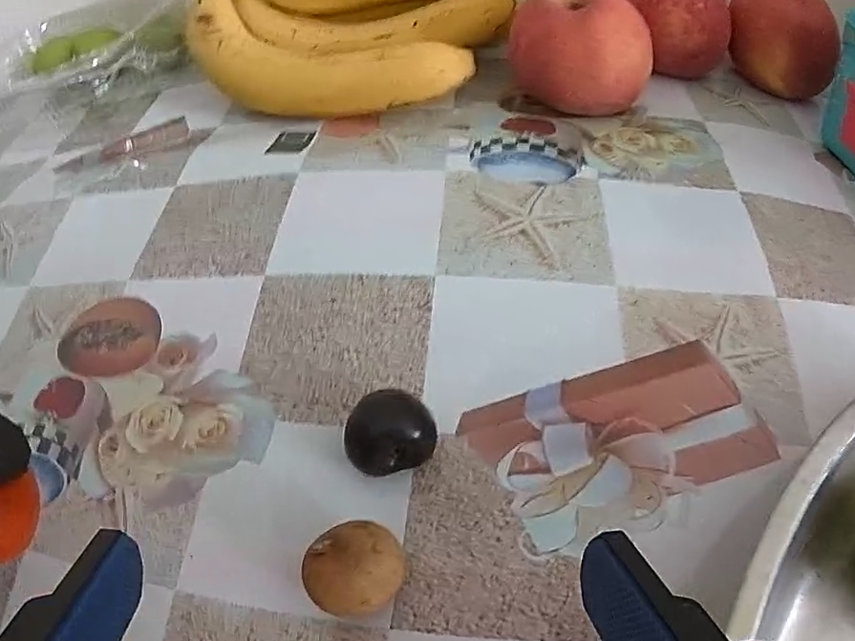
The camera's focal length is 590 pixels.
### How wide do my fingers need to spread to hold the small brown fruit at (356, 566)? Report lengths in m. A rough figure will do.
~0.03 m.

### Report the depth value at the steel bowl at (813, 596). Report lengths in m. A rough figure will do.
~0.12 m.

